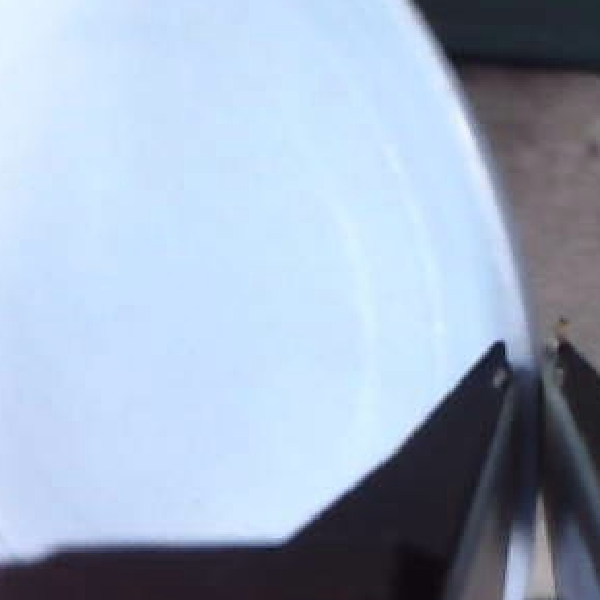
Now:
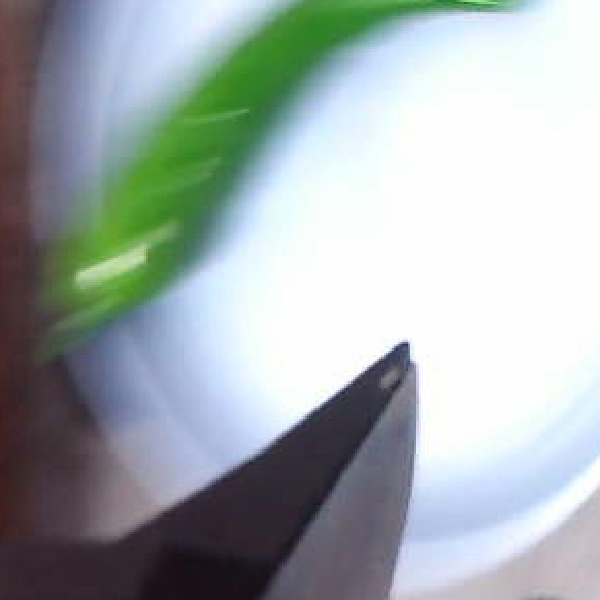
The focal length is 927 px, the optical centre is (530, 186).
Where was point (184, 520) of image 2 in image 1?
on the gripper
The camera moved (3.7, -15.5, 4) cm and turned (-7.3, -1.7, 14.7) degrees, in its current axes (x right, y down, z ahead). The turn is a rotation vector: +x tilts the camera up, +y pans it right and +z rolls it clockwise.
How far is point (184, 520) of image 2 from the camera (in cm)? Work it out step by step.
Match in image 1: it moves with the camera, so can't triangulate
Estimated depth ≈ 8.2 cm
